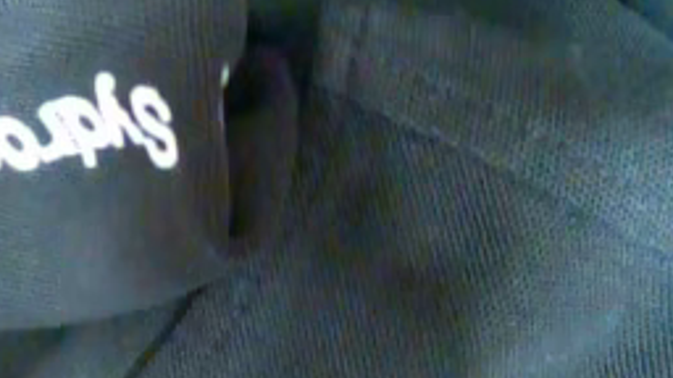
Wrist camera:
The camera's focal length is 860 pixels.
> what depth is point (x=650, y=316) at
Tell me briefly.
The distance from the camera to point (x=650, y=316) is 107 mm.
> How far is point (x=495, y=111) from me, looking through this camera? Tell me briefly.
In this image, the depth of point (x=495, y=111) is roughly 108 mm.
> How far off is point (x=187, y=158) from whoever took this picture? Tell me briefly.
The estimated depth of point (x=187, y=158) from the camera is 101 mm.
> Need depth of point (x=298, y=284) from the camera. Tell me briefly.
The distance from the camera to point (x=298, y=284) is 112 mm.
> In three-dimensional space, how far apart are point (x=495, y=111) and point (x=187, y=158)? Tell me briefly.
The Euclidean distance from point (x=495, y=111) to point (x=187, y=158) measures 38 mm.
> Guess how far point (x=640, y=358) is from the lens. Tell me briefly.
The distance between the lens and point (x=640, y=358) is 108 mm.
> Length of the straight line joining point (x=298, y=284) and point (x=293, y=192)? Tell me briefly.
The direct distance between point (x=298, y=284) and point (x=293, y=192) works out to 12 mm.
